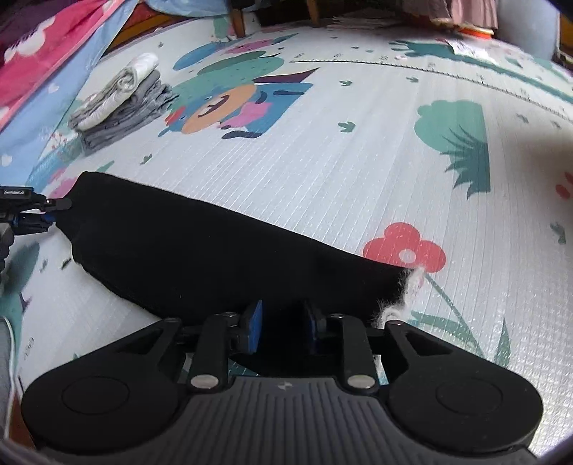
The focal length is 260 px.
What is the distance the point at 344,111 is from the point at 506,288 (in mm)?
278

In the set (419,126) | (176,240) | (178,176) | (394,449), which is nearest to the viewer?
(394,449)

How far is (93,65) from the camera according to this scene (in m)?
0.522

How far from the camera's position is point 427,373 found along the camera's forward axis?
0.176 feet

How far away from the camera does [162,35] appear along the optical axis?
2.230 ft

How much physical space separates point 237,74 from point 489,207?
568 mm

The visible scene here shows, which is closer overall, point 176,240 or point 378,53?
point 176,240

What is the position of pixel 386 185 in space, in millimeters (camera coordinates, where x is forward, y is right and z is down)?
(221, 93, -49)

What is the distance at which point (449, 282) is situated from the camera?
0.156 m

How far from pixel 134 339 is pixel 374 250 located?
165 millimetres

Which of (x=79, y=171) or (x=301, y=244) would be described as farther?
(x=79, y=171)

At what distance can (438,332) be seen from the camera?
0.140 m

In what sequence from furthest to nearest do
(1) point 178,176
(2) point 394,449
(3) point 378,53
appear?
1. (3) point 378,53
2. (1) point 178,176
3. (2) point 394,449

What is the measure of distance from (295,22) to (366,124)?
3.552ft

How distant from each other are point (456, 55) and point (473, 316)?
0.620m

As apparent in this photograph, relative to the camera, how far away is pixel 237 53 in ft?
2.249

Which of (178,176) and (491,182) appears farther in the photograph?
(178,176)

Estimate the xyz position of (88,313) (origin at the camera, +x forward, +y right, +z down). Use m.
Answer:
(0.215, -0.202, 0.076)

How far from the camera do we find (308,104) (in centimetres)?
34.2

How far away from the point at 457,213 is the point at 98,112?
2.004 ft

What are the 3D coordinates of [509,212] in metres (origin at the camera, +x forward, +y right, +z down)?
(0.170, 0.202, -0.025)

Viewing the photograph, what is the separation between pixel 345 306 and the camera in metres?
0.133

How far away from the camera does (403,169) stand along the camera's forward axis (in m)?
0.228
